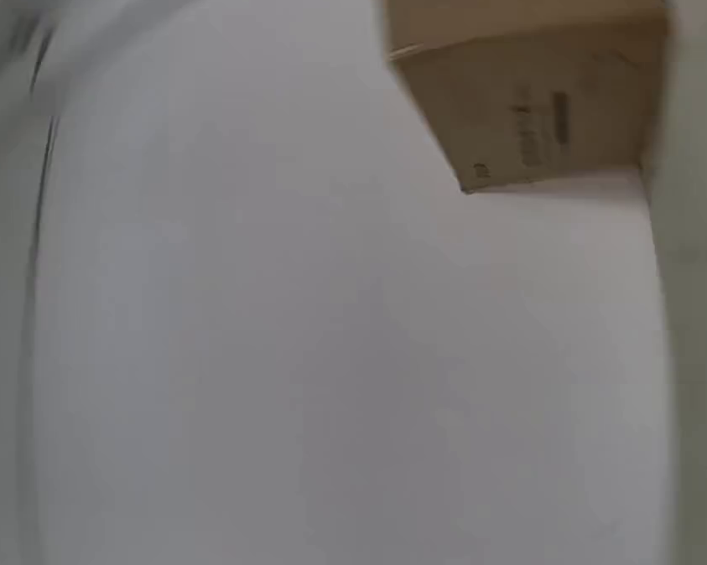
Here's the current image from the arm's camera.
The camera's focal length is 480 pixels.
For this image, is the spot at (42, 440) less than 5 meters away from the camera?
Yes
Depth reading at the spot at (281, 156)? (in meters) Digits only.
1.61
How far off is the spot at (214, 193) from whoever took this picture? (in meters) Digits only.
1.70
